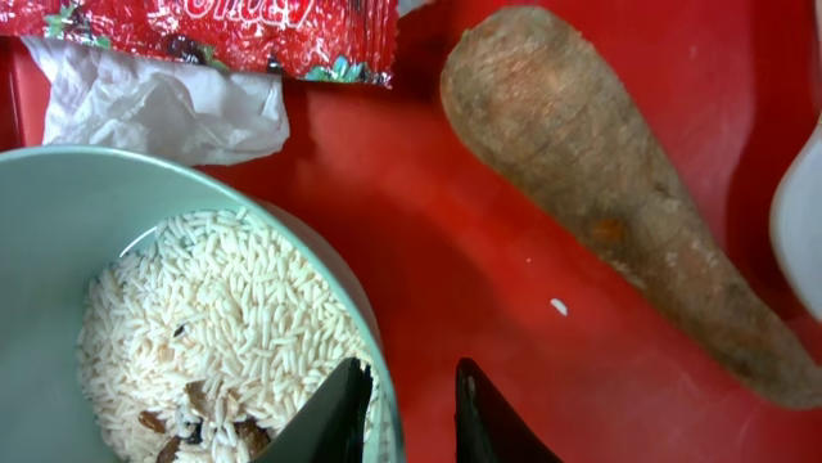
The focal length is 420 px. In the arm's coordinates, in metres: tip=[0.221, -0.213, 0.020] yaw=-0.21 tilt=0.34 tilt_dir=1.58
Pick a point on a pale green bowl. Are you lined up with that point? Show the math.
Pale green bowl: pixel (86, 194)
Spot straight below the gripper: (416, 336)
Offset right in the picture ~ -0.075 m
Offset up in the picture ~ 0.041 m
Picture right, in the arm's axes = (cos(yaw), sin(yaw)) = (cos(-0.21), sin(-0.21)) = (0.978, -0.208)
Picture up, in the arm's axes = (-sin(yaw), cos(yaw)) = (0.208, 0.978)
Move = offset right * picture right + offset up * picture up = -0.075 * (0.978, -0.208) + 0.041 * (0.208, 0.978) = (-0.065, 0.056) m
Target = tip + move = (0.221, -0.213) + (-0.065, 0.056) = (0.156, -0.157) m
Distance to move = sqrt((-0.065)**2 + 0.056**2) = 0.086 m
Lined up (within 0.02 m)? 0.086 >= 0.02, so no
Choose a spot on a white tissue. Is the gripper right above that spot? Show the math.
White tissue: pixel (186, 113)
Spot straight below the gripper: (416, 336)
Offset right in the picture ~ -0.055 m
Offset up in the picture ~ 0.061 m
Picture right, in the arm's axes = (cos(yaw), sin(yaw)) = (cos(-0.21), sin(-0.21)) = (0.978, -0.208)
Picture up, in the arm's axes = (-sin(yaw), cos(yaw)) = (0.208, 0.978)
Move = offset right * picture right + offset up * picture up = -0.055 * (0.978, -0.208) + 0.061 * (0.208, 0.978) = (-0.041, 0.071) m
Target = tip + move = (0.221, -0.213) + (-0.041, 0.071) = (0.180, -0.142) m
Distance to move = sqrt((-0.041)**2 + 0.071**2) = 0.082 m
Lined up (within 0.02 m)? 0.082 >= 0.02, so no
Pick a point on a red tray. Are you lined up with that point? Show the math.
Red tray: pixel (464, 261)
Spot straight below the gripper: (416, 336)
Offset right in the picture ~ 0.013 m
Offset up in the picture ~ 0.022 m
Picture right, in the arm's axes = (cos(yaw), sin(yaw)) = (cos(-0.21), sin(-0.21)) = (0.978, -0.208)
Picture up, in the arm's axes = (-sin(yaw), cos(yaw)) = (0.208, 0.978)
Move = offset right * picture right + offset up * picture up = 0.013 * (0.978, -0.208) + 0.022 * (0.208, 0.978) = (0.017, 0.019) m
Target = tip + move = (0.221, -0.213) + (0.017, 0.019) = (0.238, -0.194) m
Distance to move = sqrt(0.017**2 + 0.019**2) = 0.025 m
Lined up (within 0.02 m)? 0.025 >= 0.02, so no
